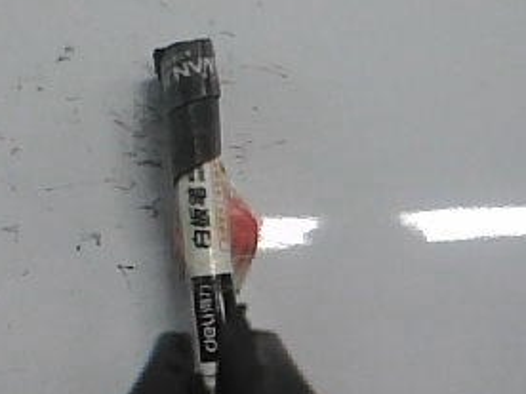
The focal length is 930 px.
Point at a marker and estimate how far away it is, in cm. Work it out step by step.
Position in the image: (185, 65)
Edge pixels: (177, 217), (227, 210)
Size in the image = √((227 - 177)² + (217 - 210)²) = 50 px
True size ≈ 1.6 cm
Depth = focal length · true size / size in the image = 930 · 1.6 / 50 = 29.8 cm
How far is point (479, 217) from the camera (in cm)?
33.7
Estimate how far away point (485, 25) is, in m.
0.34
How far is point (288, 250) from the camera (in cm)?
33.3
